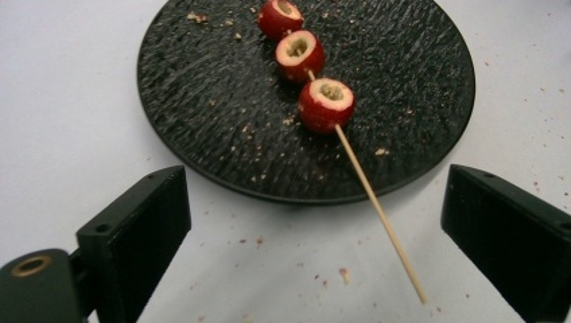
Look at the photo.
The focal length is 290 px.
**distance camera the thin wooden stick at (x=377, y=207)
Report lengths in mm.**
The camera is 142 mm from the thin wooden stick at (x=377, y=207).

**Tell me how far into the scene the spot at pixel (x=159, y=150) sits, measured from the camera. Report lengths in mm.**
Somewhere near 175 mm.

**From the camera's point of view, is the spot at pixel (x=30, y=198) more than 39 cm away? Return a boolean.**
false

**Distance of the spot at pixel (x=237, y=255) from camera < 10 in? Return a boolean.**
true

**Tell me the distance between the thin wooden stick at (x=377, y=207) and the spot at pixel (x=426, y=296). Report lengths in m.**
Roughly 0.050 m in a straight line.

